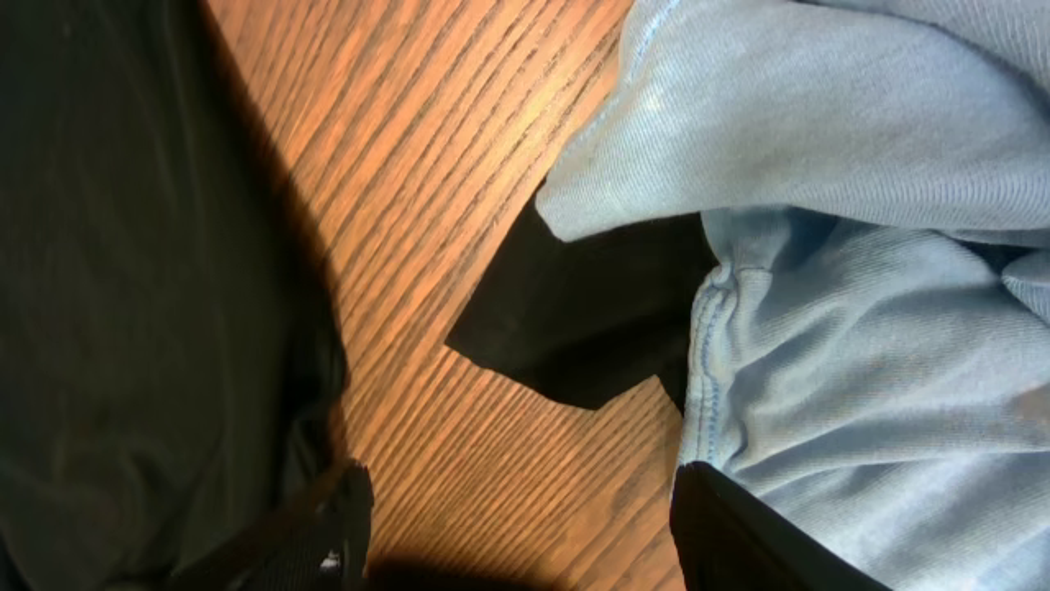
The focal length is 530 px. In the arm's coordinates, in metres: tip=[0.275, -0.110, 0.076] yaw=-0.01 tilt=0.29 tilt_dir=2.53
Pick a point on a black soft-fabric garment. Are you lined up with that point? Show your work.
Black soft-fabric garment: at (575, 319)
Going straight down, the gripper lands at: (577, 348)
Error right in the image ≈ -0.001 m
Error up in the image ≈ 0.009 m
Image right, in the arm's axes = (cos(yaw), sin(yaw)) = (cos(-0.01), sin(-0.01)) = (1.000, -0.010)
Image up, in the arm's axes = (-sin(yaw), cos(yaw)) = (0.010, 1.000)
Move = error right · image right + error up · image up = -0.001 · (1.000, -0.010) + 0.009 · (0.010, 1.000) = (-0.001, 0.009) m
Target = tip + move = (0.275, -0.110) + (-0.001, 0.009) = (0.274, -0.101) m
Length of the move = √((-0.001)² + 0.009²) = 0.009 m
Lined up (within 0.02 m)? 0.009 < 0.02, so yes
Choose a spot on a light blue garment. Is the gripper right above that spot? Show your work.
Light blue garment: at (832, 125)
Going straight down, the gripper lands at: (577, 348)
Error right in the image ≈ 0.049 m
Error up in the image ≈ 0.063 m
Image right, in the arm's axes = (cos(yaw), sin(yaw)) = (cos(-0.01), sin(-0.01)) = (1.000, -0.010)
Image up, in the arm's axes = (-sin(yaw), cos(yaw)) = (0.010, 1.000)
Move = error right · image right + error up · image up = 0.049 · (1.000, -0.010) + 0.063 · (0.010, 1.000) = (0.050, 0.063) m
Target = tip + move = (0.275, -0.110) + (0.050, 0.063) = (0.325, -0.047) m
Length of the move = √(0.050² + 0.063²) = 0.080 m
Lined up (within 0.02 m)? 0.080 ≥ 0.02, so no
